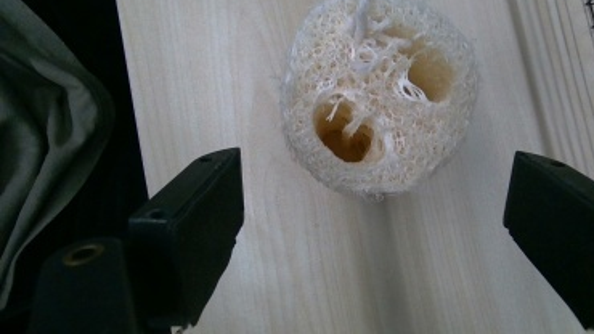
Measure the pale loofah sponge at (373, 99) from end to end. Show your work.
Actual span ≈ 5.9 cm
Edge pixels: (337, 188), (414, 1)
Span in pixels = √((414 - 337)² + (188 - 1)²) = 202 px
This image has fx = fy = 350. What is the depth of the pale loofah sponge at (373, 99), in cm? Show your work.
Distance from the camera = focal length × actual span / span in pixels = 350 × 5.9 / 202 = 10.2 cm
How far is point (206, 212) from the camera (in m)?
0.076
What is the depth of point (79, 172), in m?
0.277
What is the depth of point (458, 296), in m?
0.173
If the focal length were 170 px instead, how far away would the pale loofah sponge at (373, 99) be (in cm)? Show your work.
Distance from the camera = focal length × actual span / span in pixels = 170 × 5.9 / 202 = 5.0 cm
